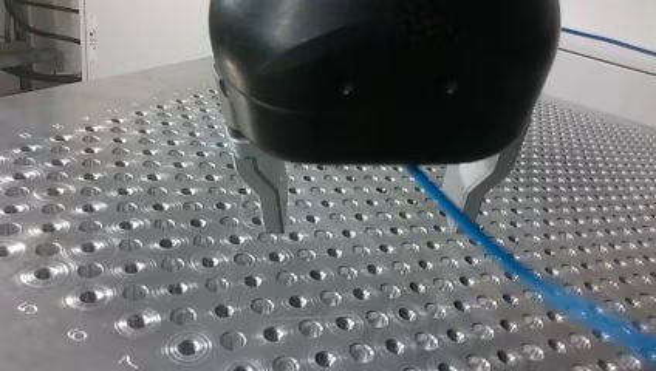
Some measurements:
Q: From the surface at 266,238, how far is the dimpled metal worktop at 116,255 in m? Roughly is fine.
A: ~0.06 metres
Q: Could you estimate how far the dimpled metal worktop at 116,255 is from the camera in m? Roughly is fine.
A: ~0.18 metres
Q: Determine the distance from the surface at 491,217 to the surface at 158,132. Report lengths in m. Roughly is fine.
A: ~0.21 metres
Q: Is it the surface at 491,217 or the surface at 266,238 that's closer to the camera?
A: The surface at 266,238
